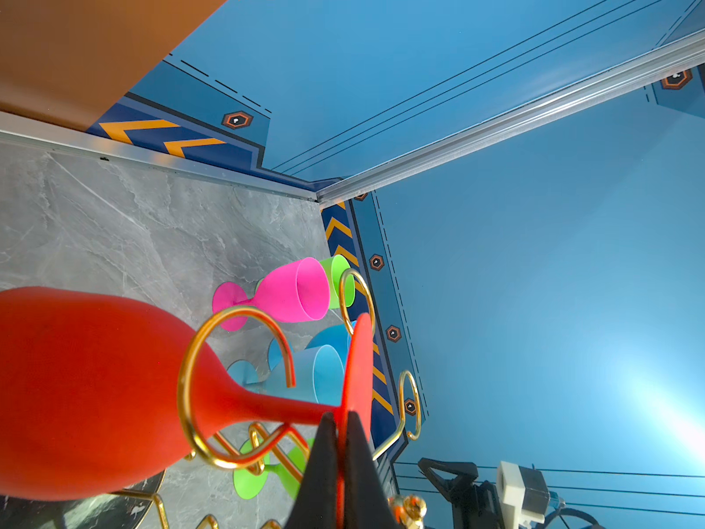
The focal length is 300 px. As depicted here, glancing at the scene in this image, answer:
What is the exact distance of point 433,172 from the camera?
2.569 feet

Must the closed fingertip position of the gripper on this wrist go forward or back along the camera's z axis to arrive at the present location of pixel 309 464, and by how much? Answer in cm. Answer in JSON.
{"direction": "back", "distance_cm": 2.6}

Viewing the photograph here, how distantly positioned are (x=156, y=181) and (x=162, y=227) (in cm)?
6.3

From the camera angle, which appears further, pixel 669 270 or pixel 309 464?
pixel 669 270

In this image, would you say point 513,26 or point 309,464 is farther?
point 513,26

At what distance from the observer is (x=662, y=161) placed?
1.998ft

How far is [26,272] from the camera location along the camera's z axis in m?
0.271

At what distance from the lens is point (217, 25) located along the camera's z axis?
0.277 meters

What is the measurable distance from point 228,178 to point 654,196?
84.0 cm

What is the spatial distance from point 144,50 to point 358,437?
36.9 centimetres

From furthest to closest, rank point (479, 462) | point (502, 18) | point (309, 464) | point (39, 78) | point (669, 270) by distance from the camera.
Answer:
point (479, 462) → point (669, 270) → point (502, 18) → point (39, 78) → point (309, 464)

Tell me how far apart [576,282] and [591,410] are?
0.877ft

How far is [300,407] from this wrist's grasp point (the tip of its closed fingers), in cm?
1.5

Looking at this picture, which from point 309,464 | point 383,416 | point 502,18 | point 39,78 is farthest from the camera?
point 383,416

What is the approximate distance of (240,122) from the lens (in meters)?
0.437

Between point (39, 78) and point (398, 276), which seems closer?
point (39, 78)

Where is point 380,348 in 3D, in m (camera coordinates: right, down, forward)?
(0.080, 0.229, 0.876)

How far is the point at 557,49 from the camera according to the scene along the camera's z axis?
1.603ft

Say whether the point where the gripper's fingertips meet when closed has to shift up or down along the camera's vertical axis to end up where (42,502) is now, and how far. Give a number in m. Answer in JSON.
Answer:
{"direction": "down", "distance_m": 0.137}

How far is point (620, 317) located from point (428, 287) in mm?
398

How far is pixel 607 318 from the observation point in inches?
26.05

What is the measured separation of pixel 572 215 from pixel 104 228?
848mm

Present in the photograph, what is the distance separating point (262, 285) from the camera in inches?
16.45

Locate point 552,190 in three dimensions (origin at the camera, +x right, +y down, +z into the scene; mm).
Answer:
(449, -156, 683)

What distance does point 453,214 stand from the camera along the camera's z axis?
2.533 feet

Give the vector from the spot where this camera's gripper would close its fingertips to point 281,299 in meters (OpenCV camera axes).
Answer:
(-0.091, -0.007, 0.297)

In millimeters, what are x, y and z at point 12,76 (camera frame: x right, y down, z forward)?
(-320, -165, 263)
